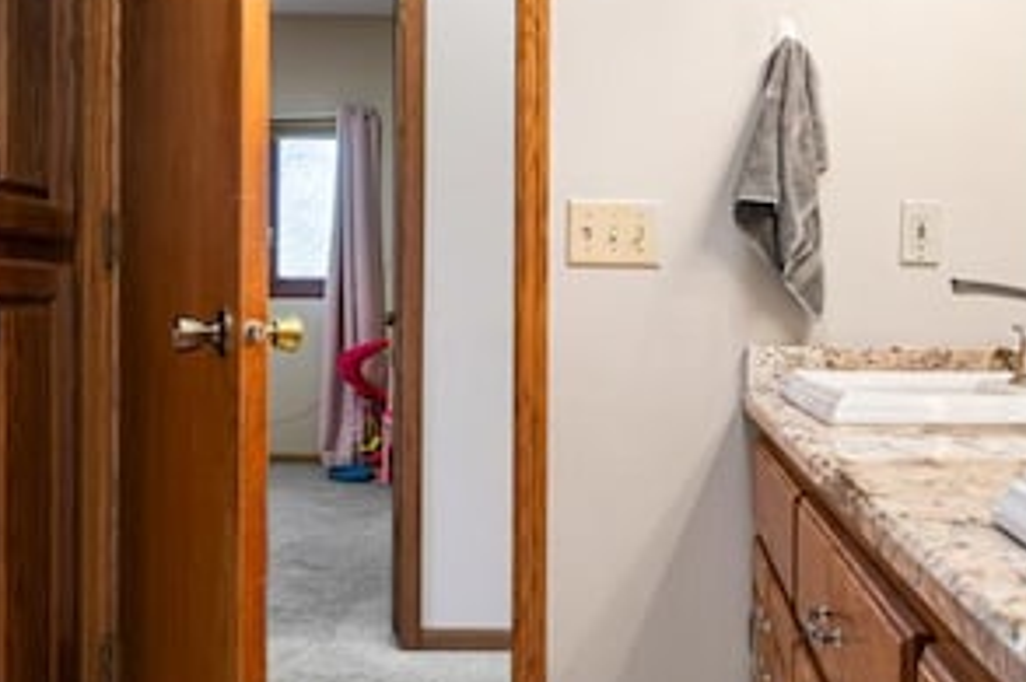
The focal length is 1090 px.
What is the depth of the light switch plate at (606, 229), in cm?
191.7
